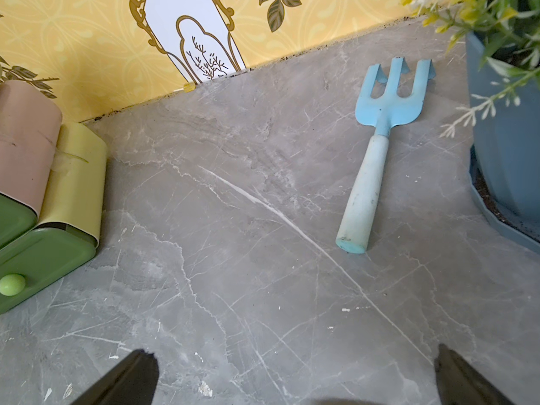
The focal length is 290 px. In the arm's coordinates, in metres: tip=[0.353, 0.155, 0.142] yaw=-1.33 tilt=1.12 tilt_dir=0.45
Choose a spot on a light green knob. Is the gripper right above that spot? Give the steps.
Light green knob: at (11, 283)
Spot straight below the gripper: (365, 394)
Gap right in the picture ≈ -0.397 m
Gap up in the picture ≈ 0.108 m
Picture right, in the arm's axes = (cos(yaw), sin(yaw)) = (cos(-1.33), sin(-1.33)) = (0.238, -0.971)
Picture up, in the arm's axes = (-sin(yaw), cos(yaw)) = (0.971, 0.238)
Move = gap right × picture right + gap up × picture up = -0.397 × (0.238, -0.971) + 0.108 × (0.971, 0.238) = (0.010, 0.411) m
Goal = tip + move = (0.353, 0.155) + (0.010, 0.411) = (0.363, 0.566) m
Length of the move = √(0.010² + 0.411²) = 0.411 m
Lined up (within 0.02 m)? 0.411 ≥ 0.02, so no
